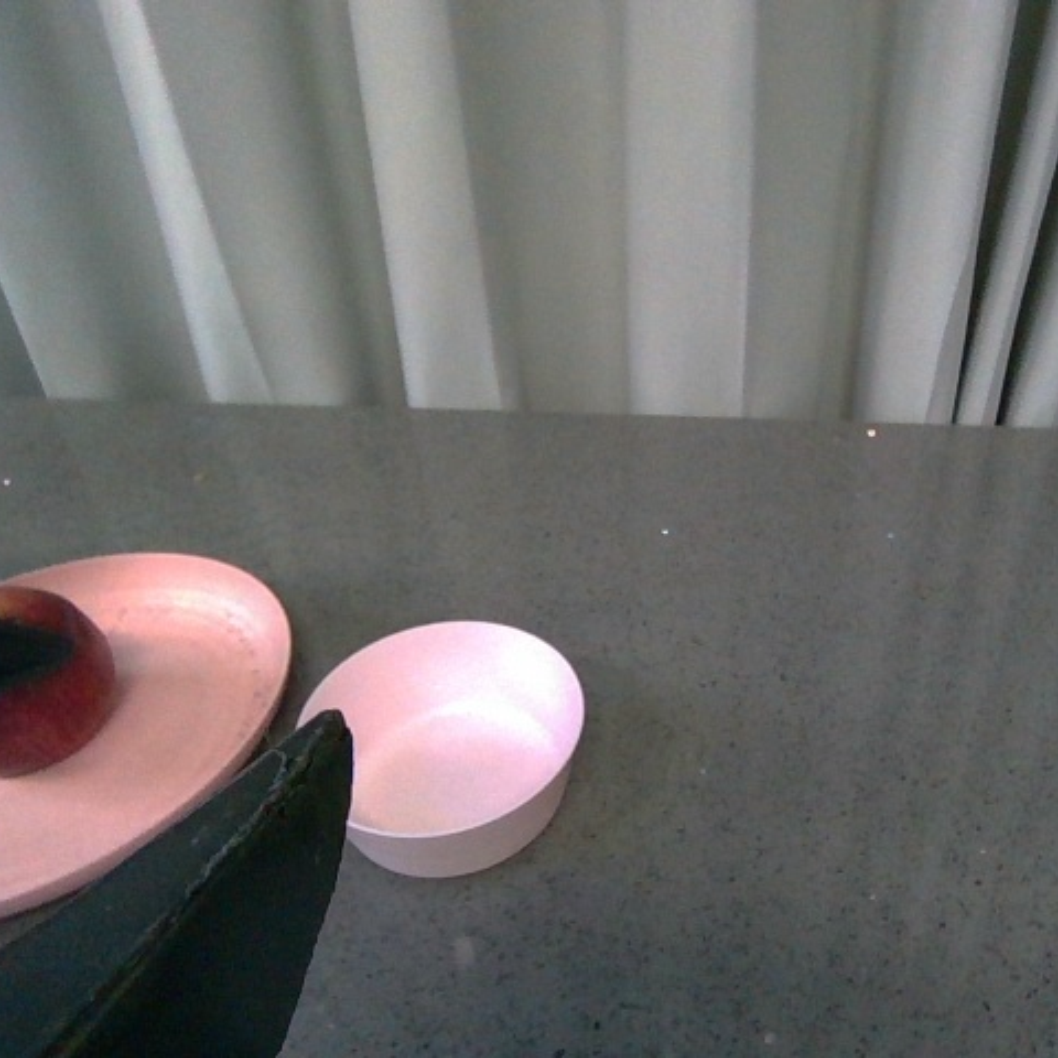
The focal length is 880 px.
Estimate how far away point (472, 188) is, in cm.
62.8
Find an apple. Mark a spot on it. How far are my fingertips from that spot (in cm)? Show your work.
Where the fingertips would meet: pixel (710, 736), depth ≈ 10.0 cm
Apple: pixel (27, 715), depth ≈ 37.8 cm
Ahead = object depth − fingertip depth = 37.8 − 10.0 = 27.8 cm
Right of the fingertips ≈ -27.5 cm
Down from the fingertips ≈ 5.4 cm
Distance = √(ahead² + right² + down²) = √(27.8² + (-27.5)² + 5.4²) = 39.5 cm
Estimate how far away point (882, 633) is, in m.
0.482
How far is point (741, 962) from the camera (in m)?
0.325
